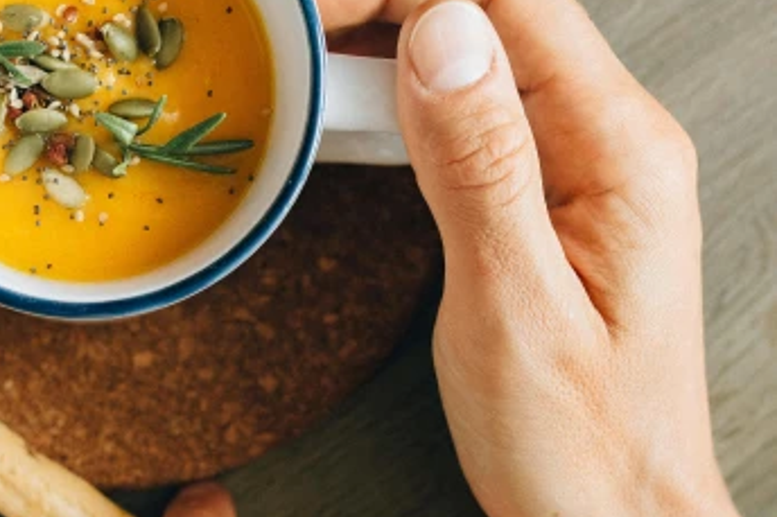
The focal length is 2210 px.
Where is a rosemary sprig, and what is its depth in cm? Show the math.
Location: (175, 145)
Edges: (98, 123), (251, 147)
Apparent span = √((251 − 98)² + (147 − 123)²) = 155 px
Physical span ≈ 3.4 cm
Depth = focal length × physical span / apparent span = 2210 × 3.4 / 155 = 48.5 cm
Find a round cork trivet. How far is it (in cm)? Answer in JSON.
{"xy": [168, 353], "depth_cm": 53.3}
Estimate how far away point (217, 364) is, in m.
0.534
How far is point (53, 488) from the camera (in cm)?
52.5
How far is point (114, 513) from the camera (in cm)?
53.2
